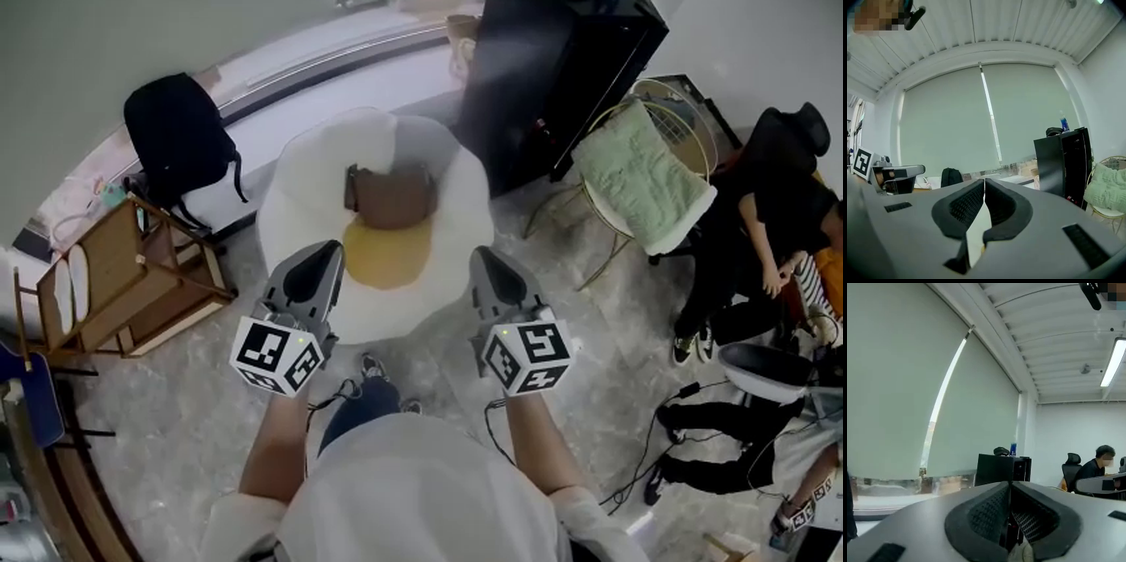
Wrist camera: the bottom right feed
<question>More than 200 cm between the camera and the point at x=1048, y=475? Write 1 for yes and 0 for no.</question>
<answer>1</answer>
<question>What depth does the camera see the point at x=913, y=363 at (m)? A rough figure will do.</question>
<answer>0.80 m</answer>
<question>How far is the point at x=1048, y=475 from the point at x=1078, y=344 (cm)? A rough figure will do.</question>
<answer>325 cm</answer>
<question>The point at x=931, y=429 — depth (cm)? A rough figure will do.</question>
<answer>95 cm</answer>
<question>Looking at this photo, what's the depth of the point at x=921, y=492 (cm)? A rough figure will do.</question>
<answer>113 cm</answer>
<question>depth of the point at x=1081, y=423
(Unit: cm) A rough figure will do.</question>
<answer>248 cm</answer>
